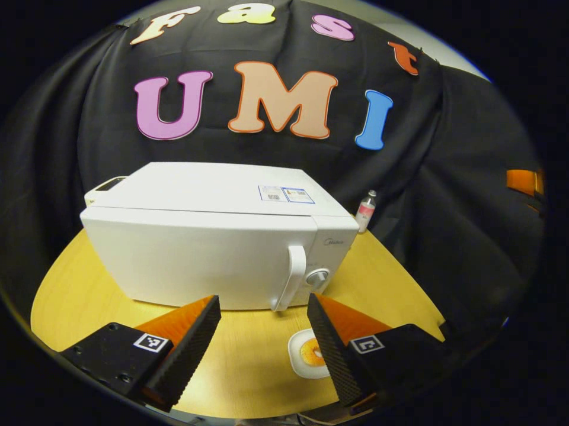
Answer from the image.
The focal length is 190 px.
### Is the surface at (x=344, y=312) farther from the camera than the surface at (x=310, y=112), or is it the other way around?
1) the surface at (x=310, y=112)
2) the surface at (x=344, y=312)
1

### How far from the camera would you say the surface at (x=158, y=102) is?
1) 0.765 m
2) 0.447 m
2

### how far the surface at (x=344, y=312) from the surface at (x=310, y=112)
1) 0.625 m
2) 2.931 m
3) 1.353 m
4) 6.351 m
1

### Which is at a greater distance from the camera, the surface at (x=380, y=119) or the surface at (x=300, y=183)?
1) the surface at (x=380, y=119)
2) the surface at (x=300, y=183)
1

